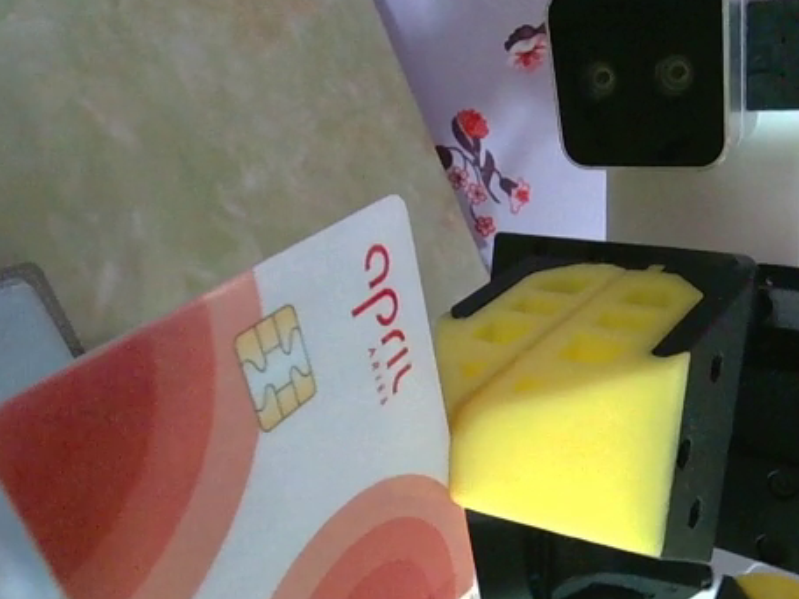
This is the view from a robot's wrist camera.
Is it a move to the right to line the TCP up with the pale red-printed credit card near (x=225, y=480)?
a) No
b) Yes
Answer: a) No
